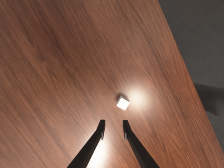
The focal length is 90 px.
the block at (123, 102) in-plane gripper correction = right by 0.8 inches, then up by 0.5 inches
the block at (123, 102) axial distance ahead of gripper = 2.4 inches
